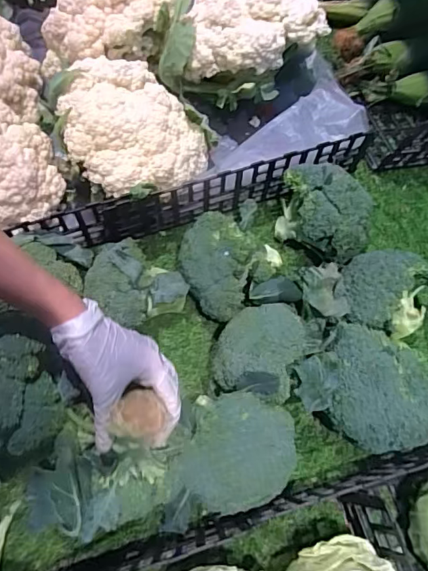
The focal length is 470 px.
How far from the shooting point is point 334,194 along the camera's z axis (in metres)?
0.572

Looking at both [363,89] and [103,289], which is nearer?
[103,289]

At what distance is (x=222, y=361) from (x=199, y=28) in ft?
1.476

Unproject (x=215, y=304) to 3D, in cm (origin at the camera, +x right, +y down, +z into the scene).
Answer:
(0.0, 2.0, 56.5)

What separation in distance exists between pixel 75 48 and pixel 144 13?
109 millimetres

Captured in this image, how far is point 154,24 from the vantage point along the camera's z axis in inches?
24.41

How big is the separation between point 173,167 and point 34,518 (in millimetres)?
401

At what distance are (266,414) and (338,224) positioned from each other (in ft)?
0.767

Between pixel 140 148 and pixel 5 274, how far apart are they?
10.17 inches

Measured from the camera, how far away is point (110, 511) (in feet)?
1.416

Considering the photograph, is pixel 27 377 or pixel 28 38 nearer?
pixel 27 377

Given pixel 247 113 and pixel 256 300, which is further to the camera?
pixel 247 113

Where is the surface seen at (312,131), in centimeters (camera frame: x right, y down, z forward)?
(14.0, -22.2, 66.9)

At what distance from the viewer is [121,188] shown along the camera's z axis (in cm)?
55.8

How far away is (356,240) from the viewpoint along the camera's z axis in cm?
58.2

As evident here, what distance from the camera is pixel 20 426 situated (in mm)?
453

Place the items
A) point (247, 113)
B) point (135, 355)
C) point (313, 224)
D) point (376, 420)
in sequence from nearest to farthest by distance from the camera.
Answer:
point (135, 355) → point (376, 420) → point (313, 224) → point (247, 113)

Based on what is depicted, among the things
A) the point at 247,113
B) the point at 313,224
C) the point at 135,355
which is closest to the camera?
the point at 135,355

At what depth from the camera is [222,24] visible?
0.604 metres

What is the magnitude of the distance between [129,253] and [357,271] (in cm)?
26.4

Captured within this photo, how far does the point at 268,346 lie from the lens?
504mm

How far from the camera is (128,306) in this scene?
1.734 feet

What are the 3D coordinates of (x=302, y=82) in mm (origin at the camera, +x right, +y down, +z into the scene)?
(146, -339, 763)
